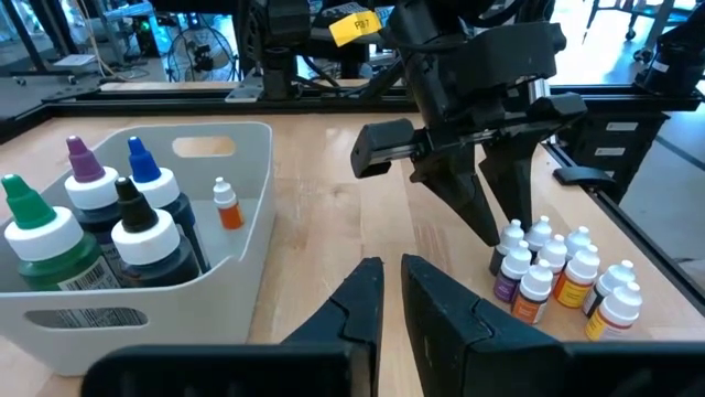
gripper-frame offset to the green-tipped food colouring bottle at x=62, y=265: 15.9 cm to the left, then 3.6 cm down, then 6.0 cm forward
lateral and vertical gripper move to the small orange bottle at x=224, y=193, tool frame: 12.2 cm to the left, then 4.0 cm down
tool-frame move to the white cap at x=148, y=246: 10.9 cm to the left, then 2.2 cm down, then 5.5 cm forward
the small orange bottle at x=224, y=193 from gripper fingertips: 22.8 cm
